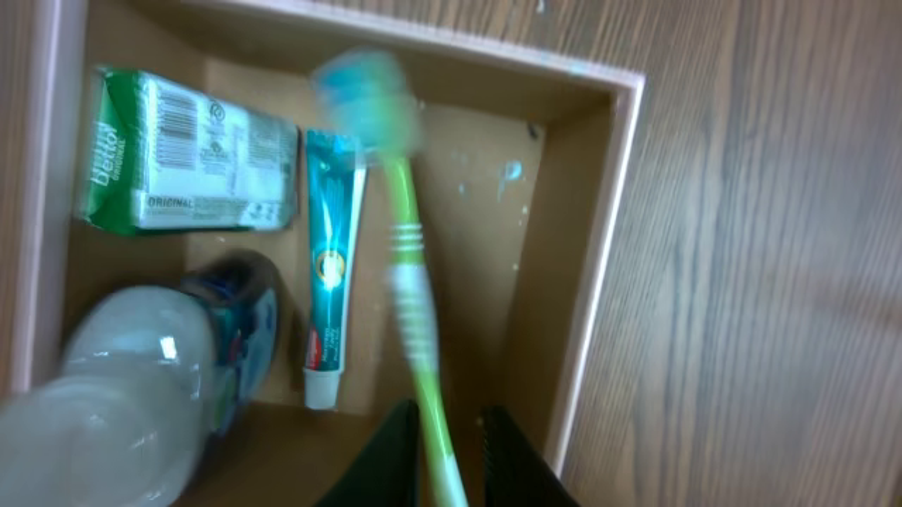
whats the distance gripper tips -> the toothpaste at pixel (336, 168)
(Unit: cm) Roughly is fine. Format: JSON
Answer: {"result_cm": 18}
